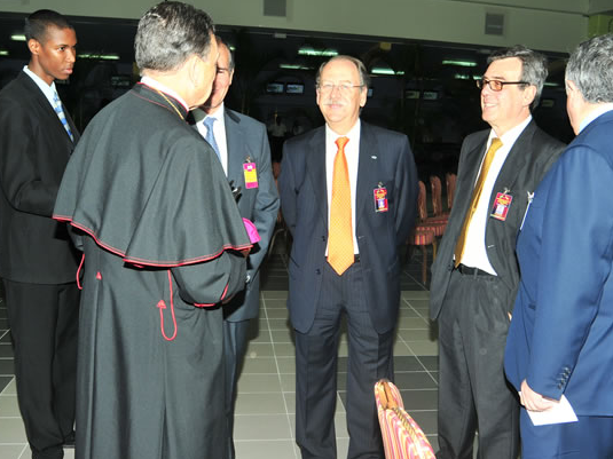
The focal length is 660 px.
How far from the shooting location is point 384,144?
10.1 ft

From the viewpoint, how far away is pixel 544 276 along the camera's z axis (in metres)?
1.91

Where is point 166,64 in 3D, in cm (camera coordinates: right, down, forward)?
(-40, -48, 195)

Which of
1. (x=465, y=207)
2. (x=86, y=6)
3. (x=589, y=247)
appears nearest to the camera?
(x=589, y=247)

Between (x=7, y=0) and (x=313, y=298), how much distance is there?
11155mm

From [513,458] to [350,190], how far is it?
1.38 meters

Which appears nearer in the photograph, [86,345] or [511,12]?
[86,345]

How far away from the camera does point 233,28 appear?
1291cm

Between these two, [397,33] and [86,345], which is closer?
[86,345]

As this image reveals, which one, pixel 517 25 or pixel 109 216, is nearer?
pixel 109 216

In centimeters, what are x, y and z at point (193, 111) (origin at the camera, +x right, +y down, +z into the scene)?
(-48, -50, 286)

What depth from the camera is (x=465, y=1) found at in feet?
45.1

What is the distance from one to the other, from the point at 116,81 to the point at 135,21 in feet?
10.4

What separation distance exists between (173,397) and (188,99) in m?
0.90

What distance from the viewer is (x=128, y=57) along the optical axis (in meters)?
14.8

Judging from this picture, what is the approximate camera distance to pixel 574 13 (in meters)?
14.4

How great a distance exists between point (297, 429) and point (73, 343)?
118 cm

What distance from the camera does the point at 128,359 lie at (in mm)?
1949

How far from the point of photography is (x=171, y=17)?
1912 millimetres

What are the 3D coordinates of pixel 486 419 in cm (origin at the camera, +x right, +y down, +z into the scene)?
(77, 81, 278)

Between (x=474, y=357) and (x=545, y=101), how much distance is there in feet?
55.9

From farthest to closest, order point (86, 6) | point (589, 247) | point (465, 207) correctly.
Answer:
point (86, 6) → point (465, 207) → point (589, 247)

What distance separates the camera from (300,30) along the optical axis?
13072 millimetres
